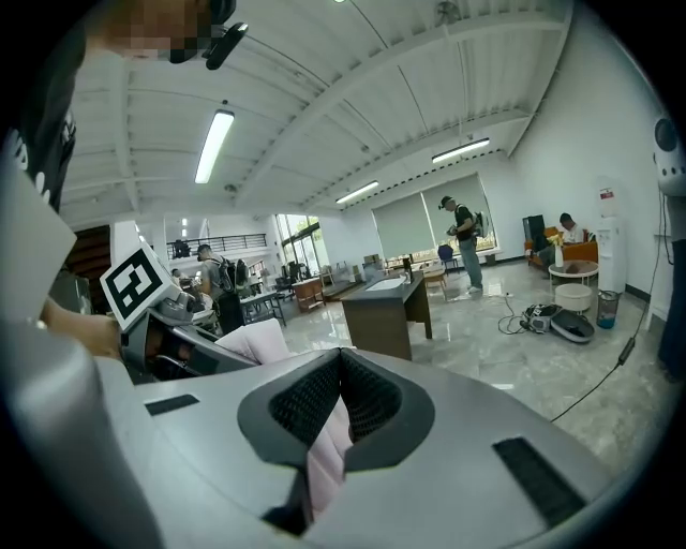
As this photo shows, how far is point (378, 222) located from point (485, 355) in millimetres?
4791

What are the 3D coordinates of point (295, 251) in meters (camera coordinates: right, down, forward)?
(-1.618, -0.669, 5.331)

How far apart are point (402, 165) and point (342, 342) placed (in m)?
4.03

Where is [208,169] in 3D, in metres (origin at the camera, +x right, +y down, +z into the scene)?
(-1.677, -1.262, 1.476)

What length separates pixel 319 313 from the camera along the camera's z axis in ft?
11.94

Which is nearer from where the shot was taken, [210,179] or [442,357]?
[442,357]

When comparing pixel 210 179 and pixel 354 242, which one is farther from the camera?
pixel 354 242

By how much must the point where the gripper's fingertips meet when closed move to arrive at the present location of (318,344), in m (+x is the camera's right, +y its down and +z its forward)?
(-0.332, 0.968, 2.024)

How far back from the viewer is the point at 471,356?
3.530ft

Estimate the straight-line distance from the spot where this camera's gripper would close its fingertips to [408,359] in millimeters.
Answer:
1095

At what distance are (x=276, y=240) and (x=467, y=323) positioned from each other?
5443 millimetres

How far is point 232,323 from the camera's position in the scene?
1.88 meters

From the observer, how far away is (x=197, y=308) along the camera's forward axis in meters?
2.35

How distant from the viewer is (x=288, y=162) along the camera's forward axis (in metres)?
2.40

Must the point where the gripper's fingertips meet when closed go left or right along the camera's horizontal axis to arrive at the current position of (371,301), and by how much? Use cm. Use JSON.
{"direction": "right", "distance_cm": 19.1}

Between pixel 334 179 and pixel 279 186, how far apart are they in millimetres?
1259

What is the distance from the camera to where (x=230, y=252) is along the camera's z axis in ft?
14.66

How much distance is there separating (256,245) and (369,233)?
3759mm

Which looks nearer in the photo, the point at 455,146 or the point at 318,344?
the point at 318,344

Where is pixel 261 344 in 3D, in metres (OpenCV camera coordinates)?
(-0.093, 0.083, 0.164)

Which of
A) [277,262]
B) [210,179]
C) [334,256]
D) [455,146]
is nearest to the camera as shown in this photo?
[210,179]

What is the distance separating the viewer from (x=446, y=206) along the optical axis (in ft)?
7.80

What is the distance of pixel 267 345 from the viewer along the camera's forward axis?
0.17 m

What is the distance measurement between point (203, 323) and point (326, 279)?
382.8 centimetres

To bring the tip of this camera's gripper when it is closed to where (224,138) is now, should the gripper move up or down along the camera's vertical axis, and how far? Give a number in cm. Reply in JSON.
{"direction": "up", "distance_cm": 141.6}

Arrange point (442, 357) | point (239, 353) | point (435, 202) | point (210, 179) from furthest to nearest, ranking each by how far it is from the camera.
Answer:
point (435, 202), point (210, 179), point (442, 357), point (239, 353)

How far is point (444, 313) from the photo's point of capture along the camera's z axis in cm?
201.3
